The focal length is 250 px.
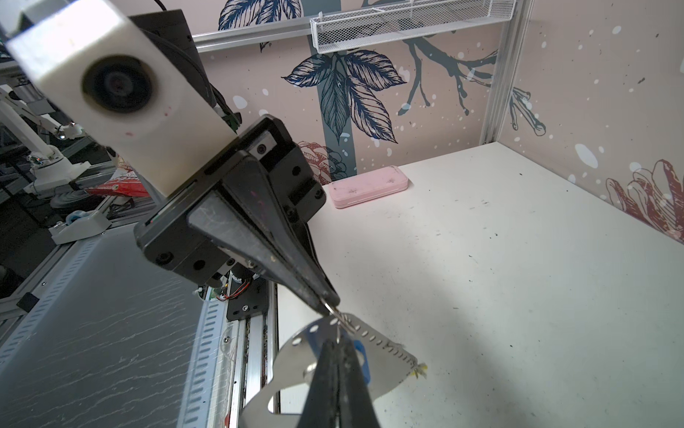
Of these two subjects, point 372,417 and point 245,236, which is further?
point 245,236

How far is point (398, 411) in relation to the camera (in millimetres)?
315

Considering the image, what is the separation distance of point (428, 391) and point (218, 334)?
33.2cm

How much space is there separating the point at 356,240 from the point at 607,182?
57.0cm

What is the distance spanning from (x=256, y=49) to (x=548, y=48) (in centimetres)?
71.0

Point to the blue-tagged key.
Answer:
(362,358)

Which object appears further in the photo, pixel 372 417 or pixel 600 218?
pixel 600 218

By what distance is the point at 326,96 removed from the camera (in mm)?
664

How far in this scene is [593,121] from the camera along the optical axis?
0.559 metres

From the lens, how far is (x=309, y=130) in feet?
2.312

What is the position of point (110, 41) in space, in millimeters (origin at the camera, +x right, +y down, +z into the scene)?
(-69, -48, 71)

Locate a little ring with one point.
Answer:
(332, 309)

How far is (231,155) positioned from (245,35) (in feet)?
1.764

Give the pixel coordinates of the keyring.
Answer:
[387, 365]

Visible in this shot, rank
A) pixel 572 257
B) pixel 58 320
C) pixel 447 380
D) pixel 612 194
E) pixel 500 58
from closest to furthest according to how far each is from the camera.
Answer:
pixel 447 380 → pixel 572 257 → pixel 58 320 → pixel 612 194 → pixel 500 58

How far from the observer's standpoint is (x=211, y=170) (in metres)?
0.140

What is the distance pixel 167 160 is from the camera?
12.1 cm

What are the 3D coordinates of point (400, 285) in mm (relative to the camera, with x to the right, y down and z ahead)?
(105, 119, 447)

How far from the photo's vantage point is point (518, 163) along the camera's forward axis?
26.71 inches

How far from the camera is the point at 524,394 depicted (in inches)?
12.32
